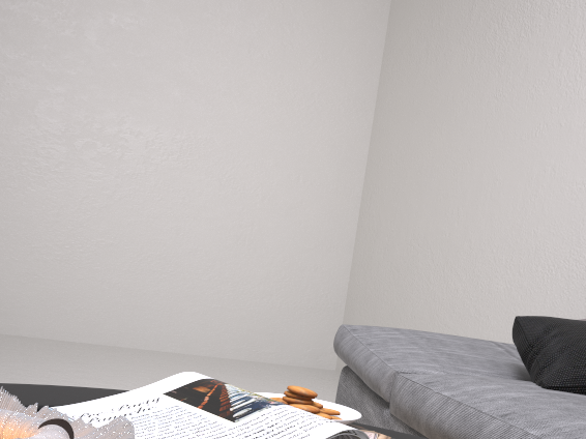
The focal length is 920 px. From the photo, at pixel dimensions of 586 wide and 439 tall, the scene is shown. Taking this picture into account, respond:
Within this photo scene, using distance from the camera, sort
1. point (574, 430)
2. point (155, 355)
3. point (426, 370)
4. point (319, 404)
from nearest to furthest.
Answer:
point (319, 404) < point (574, 430) < point (426, 370) < point (155, 355)

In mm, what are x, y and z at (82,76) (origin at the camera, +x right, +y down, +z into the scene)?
(-1211, -826, 5410)

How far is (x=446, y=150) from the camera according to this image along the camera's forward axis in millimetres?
4725

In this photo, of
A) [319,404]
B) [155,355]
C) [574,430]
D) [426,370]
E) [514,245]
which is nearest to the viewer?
[319,404]

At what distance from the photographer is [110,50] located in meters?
5.46

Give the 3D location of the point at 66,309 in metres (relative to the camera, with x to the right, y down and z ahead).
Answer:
(-1.30, 0.52, 5.38)

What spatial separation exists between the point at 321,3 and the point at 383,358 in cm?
404

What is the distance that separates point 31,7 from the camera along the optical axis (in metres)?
5.34

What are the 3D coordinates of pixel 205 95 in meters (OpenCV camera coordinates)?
(-0.52, -0.75, 5.61)

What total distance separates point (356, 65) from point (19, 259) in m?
2.36

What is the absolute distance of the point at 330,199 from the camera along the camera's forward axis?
19.1ft

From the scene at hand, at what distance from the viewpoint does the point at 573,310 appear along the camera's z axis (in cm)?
339

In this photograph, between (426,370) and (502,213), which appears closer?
(426,370)

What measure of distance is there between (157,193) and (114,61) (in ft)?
2.64

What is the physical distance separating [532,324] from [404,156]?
3.24 m

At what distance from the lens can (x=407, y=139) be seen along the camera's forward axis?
17.3 ft

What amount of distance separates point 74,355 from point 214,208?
1291 millimetres

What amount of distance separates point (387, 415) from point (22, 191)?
3.77 meters

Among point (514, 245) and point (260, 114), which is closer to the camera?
point (514, 245)

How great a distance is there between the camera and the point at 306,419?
91cm

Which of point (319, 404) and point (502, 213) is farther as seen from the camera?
point (502, 213)

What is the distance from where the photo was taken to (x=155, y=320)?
5521 millimetres

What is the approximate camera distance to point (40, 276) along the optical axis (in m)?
5.35
